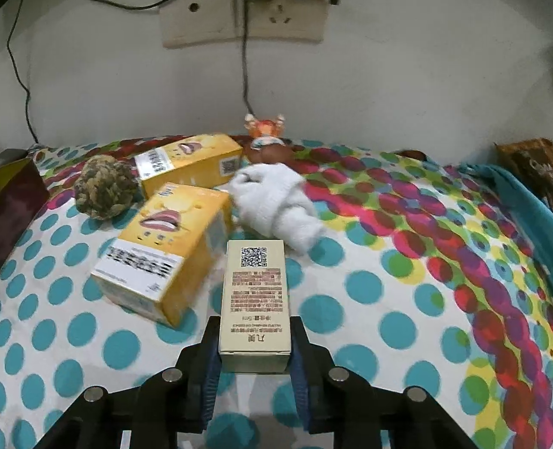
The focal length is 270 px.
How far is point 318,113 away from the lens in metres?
0.274

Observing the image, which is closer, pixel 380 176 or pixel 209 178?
pixel 209 178

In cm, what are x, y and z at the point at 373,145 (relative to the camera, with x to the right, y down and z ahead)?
(11.5, -9.5, 28.8)

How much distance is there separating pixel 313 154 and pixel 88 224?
22.4cm

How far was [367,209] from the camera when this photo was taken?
203 millimetres

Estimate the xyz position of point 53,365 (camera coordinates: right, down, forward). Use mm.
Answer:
(-131, 79, 97)

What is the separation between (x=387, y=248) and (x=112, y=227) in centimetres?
20.8

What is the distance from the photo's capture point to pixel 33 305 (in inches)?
4.87

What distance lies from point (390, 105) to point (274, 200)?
0.203 meters

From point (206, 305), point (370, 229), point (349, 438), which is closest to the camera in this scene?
point (349, 438)

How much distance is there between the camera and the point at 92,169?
0.540 feet

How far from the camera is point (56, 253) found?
0.161 m

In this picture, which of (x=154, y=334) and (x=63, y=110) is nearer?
(x=154, y=334)

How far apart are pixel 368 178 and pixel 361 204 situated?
4.5 centimetres

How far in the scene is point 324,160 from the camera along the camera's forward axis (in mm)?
255

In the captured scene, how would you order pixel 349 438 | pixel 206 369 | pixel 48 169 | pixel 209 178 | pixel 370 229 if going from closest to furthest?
pixel 349 438 < pixel 206 369 < pixel 370 229 < pixel 209 178 < pixel 48 169

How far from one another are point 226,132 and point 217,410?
286 mm

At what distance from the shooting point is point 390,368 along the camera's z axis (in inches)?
4.39

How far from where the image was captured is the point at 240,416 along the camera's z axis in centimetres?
9.4

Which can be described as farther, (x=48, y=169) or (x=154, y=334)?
(x=48, y=169)

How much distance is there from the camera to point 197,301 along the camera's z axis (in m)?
0.139

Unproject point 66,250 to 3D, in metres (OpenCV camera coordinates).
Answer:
(-0.168, 0.015, 0.163)

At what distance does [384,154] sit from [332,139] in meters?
0.062
